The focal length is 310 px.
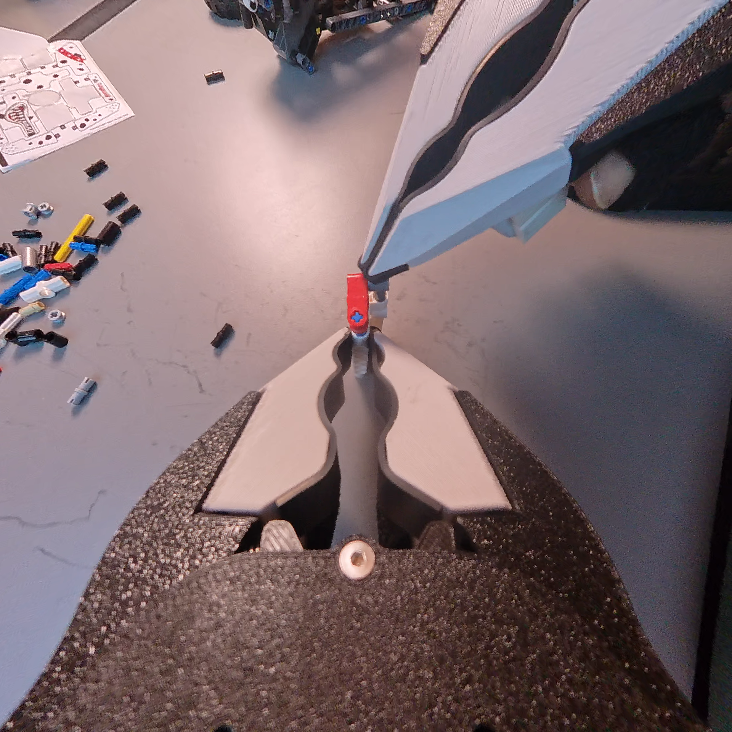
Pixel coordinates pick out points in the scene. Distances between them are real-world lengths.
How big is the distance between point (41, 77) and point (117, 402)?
32.3 cm

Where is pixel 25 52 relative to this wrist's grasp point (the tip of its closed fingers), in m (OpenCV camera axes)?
(-0.311, -0.272, 0.128)

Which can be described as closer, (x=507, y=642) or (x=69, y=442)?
(x=507, y=642)

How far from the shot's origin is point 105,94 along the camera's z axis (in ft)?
0.870

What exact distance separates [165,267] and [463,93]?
0.652 feet

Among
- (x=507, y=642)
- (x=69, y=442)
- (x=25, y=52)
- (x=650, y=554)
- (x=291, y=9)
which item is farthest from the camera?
(x=25, y=52)

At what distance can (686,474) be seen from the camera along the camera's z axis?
155 mm

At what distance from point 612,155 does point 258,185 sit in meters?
0.219

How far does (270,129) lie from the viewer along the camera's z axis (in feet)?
0.814

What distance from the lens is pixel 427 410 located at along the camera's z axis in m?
0.090

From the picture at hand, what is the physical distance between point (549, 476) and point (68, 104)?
0.424 m

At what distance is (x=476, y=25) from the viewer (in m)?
0.089

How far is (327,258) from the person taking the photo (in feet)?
0.673

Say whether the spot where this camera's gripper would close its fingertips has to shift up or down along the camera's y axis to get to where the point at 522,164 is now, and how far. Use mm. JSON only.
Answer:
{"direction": "up", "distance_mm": 38}

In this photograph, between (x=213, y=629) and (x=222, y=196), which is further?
(x=222, y=196)

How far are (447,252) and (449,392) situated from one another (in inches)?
5.46

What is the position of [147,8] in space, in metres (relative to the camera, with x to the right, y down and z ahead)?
(-0.221, -0.361, 0.310)

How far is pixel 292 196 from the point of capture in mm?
224

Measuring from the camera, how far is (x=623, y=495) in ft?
0.501

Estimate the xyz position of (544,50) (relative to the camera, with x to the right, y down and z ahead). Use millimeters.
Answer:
(53, -93, 91)

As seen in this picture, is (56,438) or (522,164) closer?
(522,164)

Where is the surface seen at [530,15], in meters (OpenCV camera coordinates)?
(0.044, -0.094, 0.082)

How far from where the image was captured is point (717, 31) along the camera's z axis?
2.47 inches

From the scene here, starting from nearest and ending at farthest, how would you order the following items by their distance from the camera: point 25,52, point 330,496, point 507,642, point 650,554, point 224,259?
point 507,642
point 330,496
point 650,554
point 224,259
point 25,52

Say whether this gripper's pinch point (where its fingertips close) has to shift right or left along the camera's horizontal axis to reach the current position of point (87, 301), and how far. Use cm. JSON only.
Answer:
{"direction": "left", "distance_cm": 17.8}

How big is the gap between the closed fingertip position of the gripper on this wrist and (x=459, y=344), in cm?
6.3

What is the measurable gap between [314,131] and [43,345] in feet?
0.792
